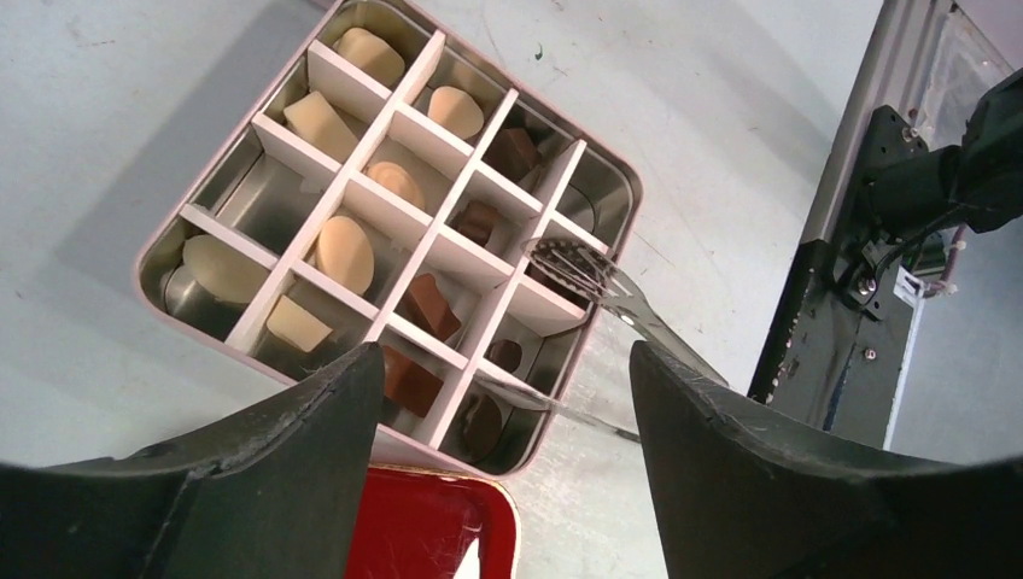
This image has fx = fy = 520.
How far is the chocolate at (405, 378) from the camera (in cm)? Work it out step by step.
Physical size ≈ 2.0 cm
Edge pixels: (392, 399), (415, 363)
Size in pixels = √((415 − 392)² + (399 − 363)²) = 43 px
Depth = focal length × physical size / size in pixels = 520 × 2.0 / 43 = 24.2 cm
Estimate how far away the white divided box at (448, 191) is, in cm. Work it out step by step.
Physical size ≈ 15.9 cm
Edge pixels: (334, 351), (519, 95)
Size in pixels = √((519 − 334)² + (351 − 95)²) = 316 px
Depth = focal length × physical size / size in pixels = 520 × 15.9 / 316 = 26.2 cm
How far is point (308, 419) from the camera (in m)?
0.093
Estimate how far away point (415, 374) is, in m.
0.254
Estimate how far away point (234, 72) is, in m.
0.268
